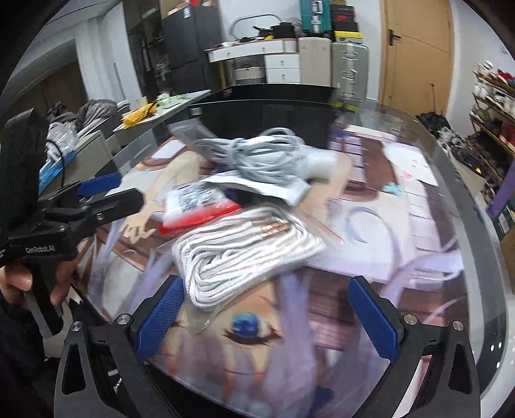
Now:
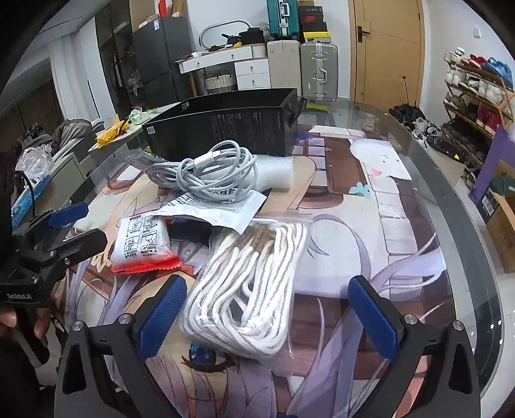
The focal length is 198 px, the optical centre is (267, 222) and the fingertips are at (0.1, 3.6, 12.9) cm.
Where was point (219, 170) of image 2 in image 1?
[268, 153]
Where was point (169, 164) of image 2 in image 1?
[219, 141]
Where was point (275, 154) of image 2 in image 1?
[319, 147]
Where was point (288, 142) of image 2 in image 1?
[329, 138]
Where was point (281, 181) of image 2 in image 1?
[325, 172]
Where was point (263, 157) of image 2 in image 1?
[308, 148]
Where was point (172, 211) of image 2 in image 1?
[224, 180]
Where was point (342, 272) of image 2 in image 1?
[377, 259]
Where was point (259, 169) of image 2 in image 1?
[304, 158]
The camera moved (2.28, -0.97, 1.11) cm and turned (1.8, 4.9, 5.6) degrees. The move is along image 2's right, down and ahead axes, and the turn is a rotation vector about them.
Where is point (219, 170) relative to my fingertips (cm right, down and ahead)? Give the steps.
Same point in image 1: (268, 153)
Lens distortion: too large to triangulate
Depth by eye ≈ 15.4 cm
Right of the camera ≈ -3.9 cm
Down from the camera ≈ -4.3 cm
From the fingertips = (right, down, depth) - fingertips = (-3.9, -4.3, 15.4) - (0.1, 3.6, 12.9) = (-4.0, -7.9, 2.5) cm
Between the fingers? no
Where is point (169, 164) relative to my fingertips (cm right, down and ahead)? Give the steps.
Same point in image 1: (219, 141)
Lens distortion: too large to triangulate
Depth by eye ≈ 15.9 cm
Right of the camera ≈ -9.0 cm
Down from the camera ≈ -5.3 cm
From the fingertips = (right, down, depth) - fingertips = (-9.0, -5.3, 15.9) - (0.1, 3.6, 12.9) = (-9.1, -8.9, 3.0) cm
Between the fingers? no
